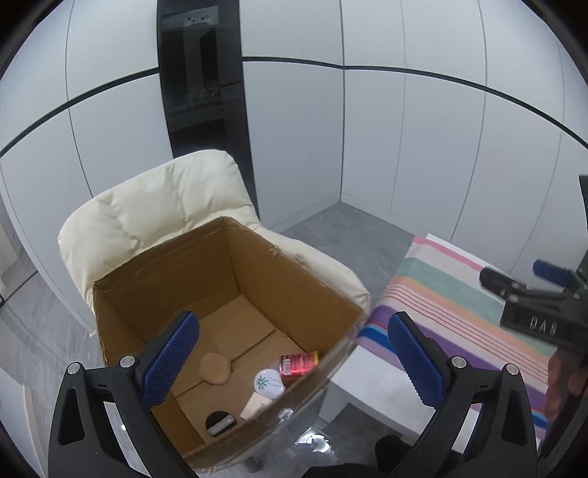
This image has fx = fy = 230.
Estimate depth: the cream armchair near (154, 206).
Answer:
18.2 in.
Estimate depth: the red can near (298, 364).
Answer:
12.5 in.
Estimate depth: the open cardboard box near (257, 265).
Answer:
14.9 in.
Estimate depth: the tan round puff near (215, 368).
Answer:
14.6 in.
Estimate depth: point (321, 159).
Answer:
53.9 in.
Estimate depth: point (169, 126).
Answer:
27.4 in.
